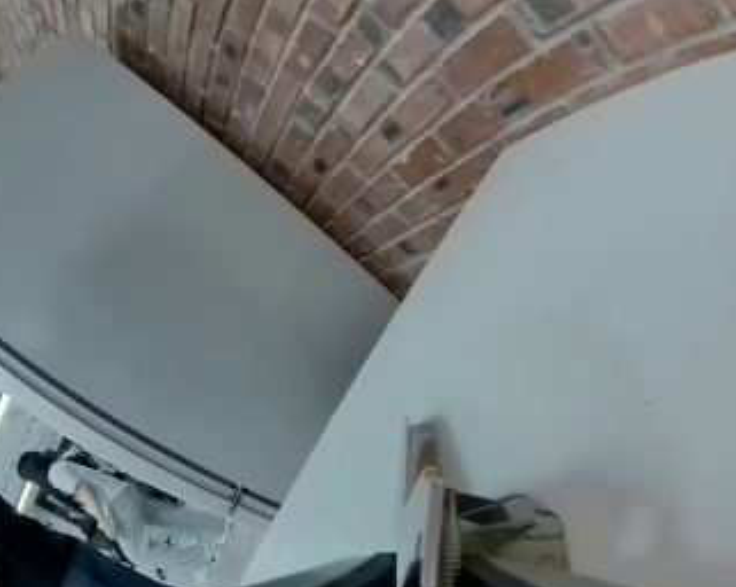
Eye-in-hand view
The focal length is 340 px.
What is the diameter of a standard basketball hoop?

About 46 cm (18 inches)

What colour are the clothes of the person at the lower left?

White or light grey

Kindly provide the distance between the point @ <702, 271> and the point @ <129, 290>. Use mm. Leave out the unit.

675

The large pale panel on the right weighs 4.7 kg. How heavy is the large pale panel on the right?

The large pale panel on the right weighs 4.7 kg.

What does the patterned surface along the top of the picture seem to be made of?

Brick and mortar

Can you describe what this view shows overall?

The camera looks at an indoor space where two large, smooth, pale surfaces meet in front of brickwork, which looks curved through the lens. At the lower left there is a glimpse of a person in light clothing, and near the bottom a small pale object with some thin wires is visible.

